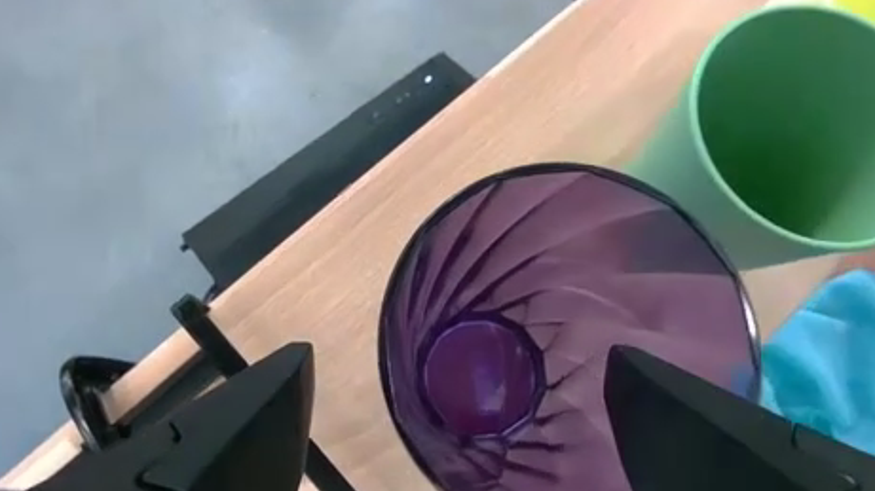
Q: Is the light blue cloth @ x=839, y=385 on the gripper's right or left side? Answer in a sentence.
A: The side of the gripper that the light blue cloth @ x=839, y=385 is on is the right.
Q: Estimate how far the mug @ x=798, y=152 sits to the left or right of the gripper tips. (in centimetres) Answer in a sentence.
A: Lining my fingers up with the mug @ x=798, y=152 takes a sideways move of 14.2 cm right.
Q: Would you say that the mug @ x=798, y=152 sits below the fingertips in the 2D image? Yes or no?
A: No.
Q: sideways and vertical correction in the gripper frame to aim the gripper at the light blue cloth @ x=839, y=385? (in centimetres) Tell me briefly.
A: Go 28.2 cm right and 16.4 cm down.
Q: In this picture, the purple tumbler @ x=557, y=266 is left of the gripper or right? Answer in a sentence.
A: Compared with the jaws, the purple tumbler @ x=557, y=266 is off to the right.
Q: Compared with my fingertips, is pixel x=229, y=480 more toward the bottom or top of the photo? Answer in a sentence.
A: Pixel x=229, y=480 is closer to the bottom edge than the fingertips.
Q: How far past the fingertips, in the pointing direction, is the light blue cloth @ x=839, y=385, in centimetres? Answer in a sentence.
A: Along the tool axis, the light blue cloth @ x=839, y=385 sits beyond the tool tip by 27.2 cm.
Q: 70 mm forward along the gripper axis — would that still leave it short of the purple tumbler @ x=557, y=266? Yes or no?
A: yes
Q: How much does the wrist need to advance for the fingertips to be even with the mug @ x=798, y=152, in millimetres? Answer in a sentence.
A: Depth-wise, along the approach, the mug @ x=798, y=152 lies in front of the fingers by 149 mm.
